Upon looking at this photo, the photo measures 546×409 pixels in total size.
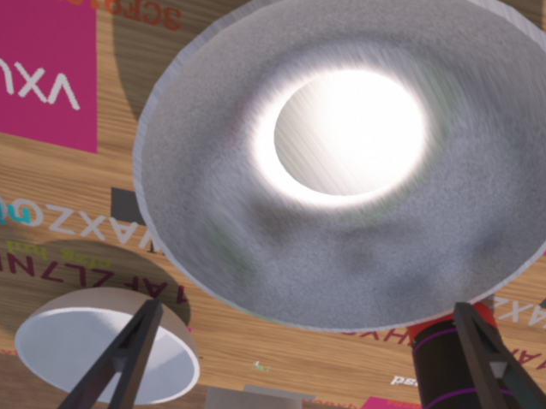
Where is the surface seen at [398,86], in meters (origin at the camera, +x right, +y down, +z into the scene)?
(0.052, -0.048, 0.189)

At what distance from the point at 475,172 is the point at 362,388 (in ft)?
0.732

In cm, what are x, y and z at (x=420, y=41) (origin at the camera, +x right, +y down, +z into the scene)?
(5.4, -6.0, 16.8)

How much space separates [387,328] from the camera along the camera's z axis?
22.1 centimetres

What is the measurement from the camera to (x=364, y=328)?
0.222 m

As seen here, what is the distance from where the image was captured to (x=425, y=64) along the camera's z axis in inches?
7.03

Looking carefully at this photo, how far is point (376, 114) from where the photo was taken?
0.198 metres

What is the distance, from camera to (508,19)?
0.409 ft

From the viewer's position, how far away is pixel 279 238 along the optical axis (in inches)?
9.14

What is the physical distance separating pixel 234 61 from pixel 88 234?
14.6 cm

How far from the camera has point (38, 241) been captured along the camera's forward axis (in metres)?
0.269

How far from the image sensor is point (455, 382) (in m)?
0.243

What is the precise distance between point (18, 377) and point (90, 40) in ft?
6.844

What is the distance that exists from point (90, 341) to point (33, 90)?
7.24 inches

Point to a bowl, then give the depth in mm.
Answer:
(361, 157), 213 mm
